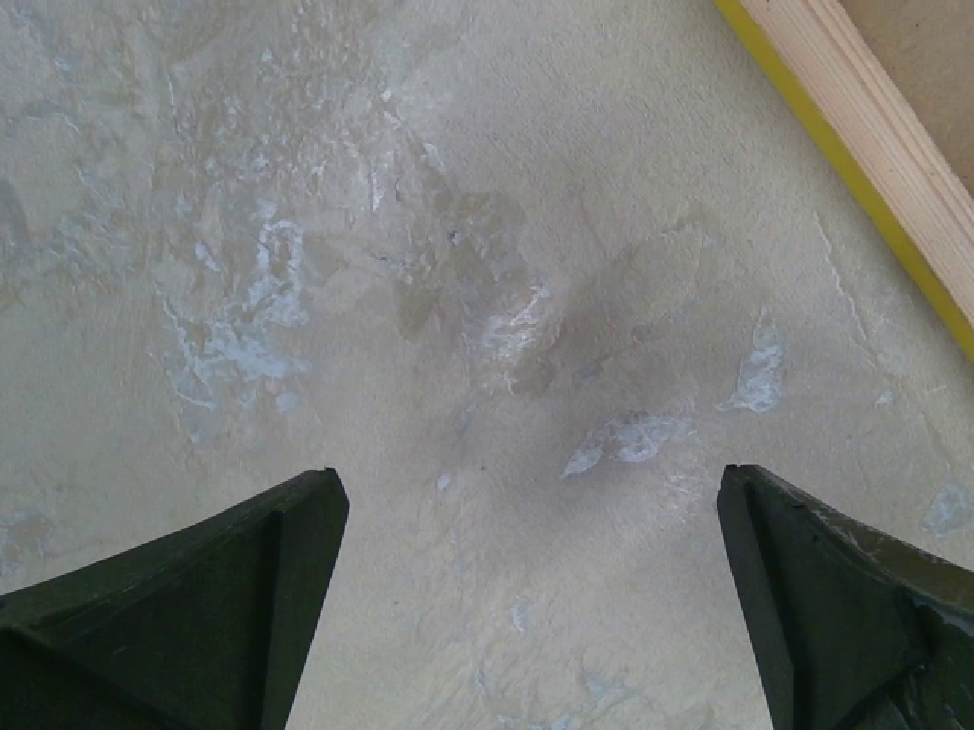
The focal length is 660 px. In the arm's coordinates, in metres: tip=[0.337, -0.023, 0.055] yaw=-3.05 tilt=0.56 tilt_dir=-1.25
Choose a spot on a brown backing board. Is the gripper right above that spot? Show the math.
Brown backing board: at (968, 53)
Going straight down, the gripper lands at: (560, 419)
Offset right in the image ≈ 0.093 m
Offset up in the image ≈ 0.094 m
Image right, in the arm's axes = (cos(yaw), sin(yaw)) = (cos(-3.05), sin(-3.05)) = (-0.996, -0.091)
Image up, in the arm's axes = (-sin(yaw), cos(yaw)) = (0.091, -0.996)
Move = offset right × image right + offset up × image up = 0.093 × (-0.996, -0.091) + 0.094 × (0.091, -0.996) = (-0.084, -0.102) m
Goal = tip + move = (0.337, -0.023) + (-0.084, -0.102) = (0.253, -0.125) m
Length of the move = √((-0.084)² + (-0.102)²) = 0.132 m
Lined up (within 0.02 m)? 0.132 ≥ 0.02, so no
